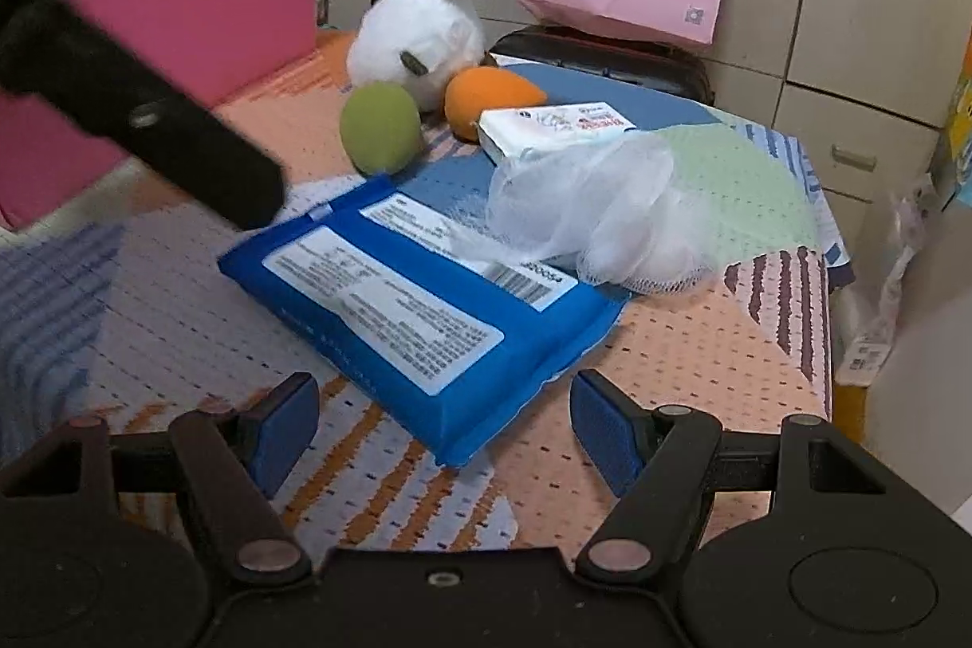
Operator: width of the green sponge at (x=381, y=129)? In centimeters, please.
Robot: about 4.0 centimeters
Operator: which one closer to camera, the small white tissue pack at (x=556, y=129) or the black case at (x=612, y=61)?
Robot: the small white tissue pack
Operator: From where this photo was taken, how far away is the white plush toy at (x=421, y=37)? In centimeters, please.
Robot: about 29.6 centimeters
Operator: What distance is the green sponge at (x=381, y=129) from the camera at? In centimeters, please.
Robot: about 27.2 centimeters
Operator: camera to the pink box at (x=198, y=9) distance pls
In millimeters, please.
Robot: about 312 millimeters
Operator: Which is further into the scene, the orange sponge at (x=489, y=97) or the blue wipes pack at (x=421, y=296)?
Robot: the orange sponge
